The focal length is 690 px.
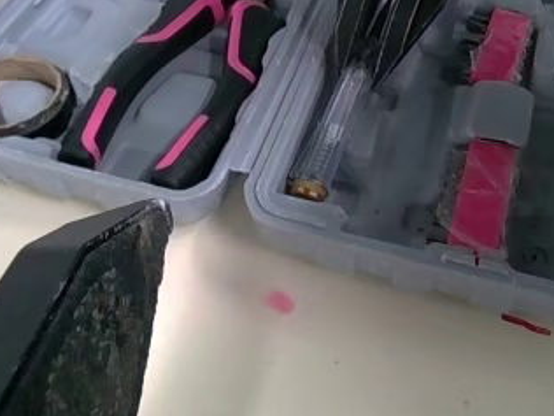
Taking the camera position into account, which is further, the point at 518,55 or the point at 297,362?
the point at 518,55

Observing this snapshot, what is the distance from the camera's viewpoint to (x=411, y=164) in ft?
0.796

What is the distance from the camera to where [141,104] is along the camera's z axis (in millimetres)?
254

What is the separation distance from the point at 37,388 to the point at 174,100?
0.655 feet

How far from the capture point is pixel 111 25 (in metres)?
0.281

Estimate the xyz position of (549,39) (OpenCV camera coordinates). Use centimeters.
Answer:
(11.1, -6.8, 26.9)

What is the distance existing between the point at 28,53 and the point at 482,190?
179 millimetres

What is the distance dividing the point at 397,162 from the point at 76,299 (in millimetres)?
185

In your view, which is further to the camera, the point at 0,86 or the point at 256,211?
the point at 0,86

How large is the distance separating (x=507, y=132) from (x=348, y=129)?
0.184 ft

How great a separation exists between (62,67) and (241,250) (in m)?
0.106

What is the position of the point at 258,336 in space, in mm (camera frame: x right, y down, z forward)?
(-5, 38, 209)

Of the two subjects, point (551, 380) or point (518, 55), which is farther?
point (518, 55)

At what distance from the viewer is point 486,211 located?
0.710 ft

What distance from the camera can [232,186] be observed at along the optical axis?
0.244m

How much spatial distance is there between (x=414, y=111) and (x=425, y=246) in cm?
6.0

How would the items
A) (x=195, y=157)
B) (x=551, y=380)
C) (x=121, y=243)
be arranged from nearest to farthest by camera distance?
1. (x=121, y=243)
2. (x=551, y=380)
3. (x=195, y=157)

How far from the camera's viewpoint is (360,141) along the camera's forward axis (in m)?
0.243

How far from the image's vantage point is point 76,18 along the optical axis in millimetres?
285

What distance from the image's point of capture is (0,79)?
10.07 inches

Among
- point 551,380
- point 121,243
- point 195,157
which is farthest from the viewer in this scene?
point 195,157

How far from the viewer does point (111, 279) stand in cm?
8.1

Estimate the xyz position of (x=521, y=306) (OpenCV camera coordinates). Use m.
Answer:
(0.072, 0.029, 0.201)
